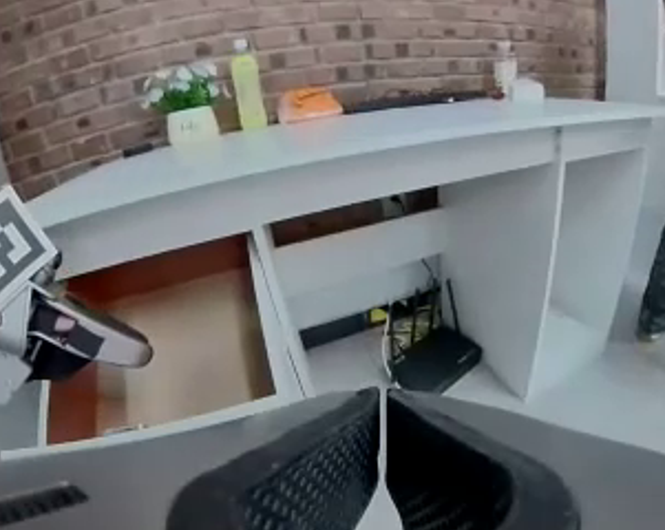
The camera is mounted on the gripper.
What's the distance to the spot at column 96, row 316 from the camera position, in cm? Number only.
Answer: 26.9
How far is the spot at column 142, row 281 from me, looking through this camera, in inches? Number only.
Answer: 21.1
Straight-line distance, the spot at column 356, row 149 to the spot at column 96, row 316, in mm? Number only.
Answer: 298
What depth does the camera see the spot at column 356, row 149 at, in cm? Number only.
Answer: 34.5
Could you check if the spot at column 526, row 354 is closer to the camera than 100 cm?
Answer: Yes.
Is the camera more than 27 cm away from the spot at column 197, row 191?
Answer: Yes.
